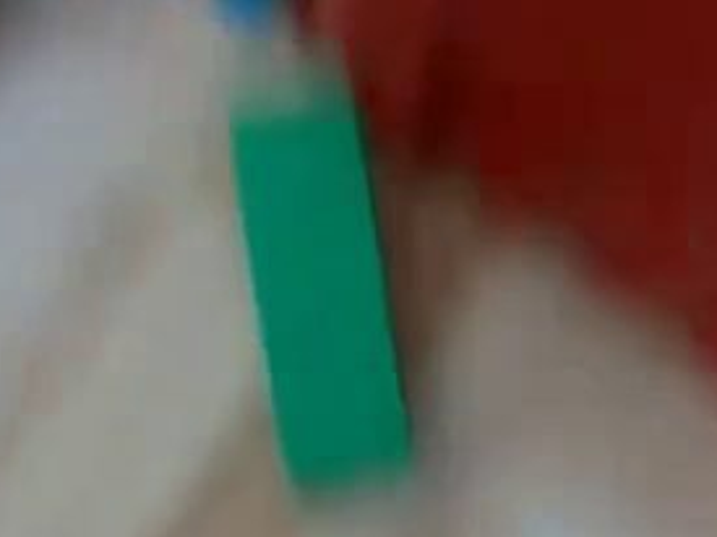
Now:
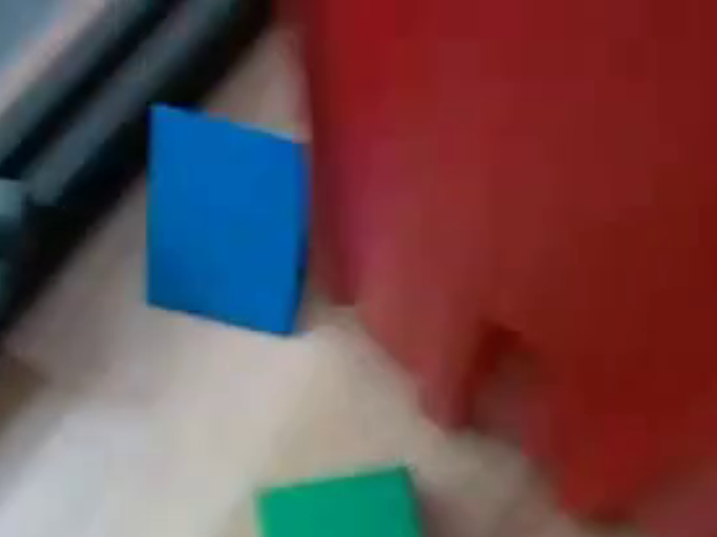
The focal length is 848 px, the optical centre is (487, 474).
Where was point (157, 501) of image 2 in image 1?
[134, 96]
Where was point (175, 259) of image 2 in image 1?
out of view
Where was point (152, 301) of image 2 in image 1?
out of view
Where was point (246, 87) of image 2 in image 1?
out of view
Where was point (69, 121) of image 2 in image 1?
out of view
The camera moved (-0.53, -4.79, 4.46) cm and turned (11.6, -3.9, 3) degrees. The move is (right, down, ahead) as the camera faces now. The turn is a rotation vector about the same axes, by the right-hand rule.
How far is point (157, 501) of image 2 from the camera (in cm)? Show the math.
Same point in image 1: (134, 96)
Lens distortion: small
With the camera's turn undone = (134, 96) rotated by (-11.6, 3.9, -3) degrees = (206, 309)
Parallax in y = 309 − 501 = -192 px
Pixels from centre = 309 − 474 = -165 px
Depth = (focal length × move down − pixels from centre × move ahead) ÷ parallax = (848 × (-4.79) − (-165) × 4.46) ÷ (-192) = (-4061.92 − (-735.9)) ÷ (-192) = -3326.02 ÷ (-192) = 17.3 cm
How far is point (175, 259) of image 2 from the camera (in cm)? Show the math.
Same point in image 1: out of view, so can't triangulate
Estimated depth ≈ 17.1 cm
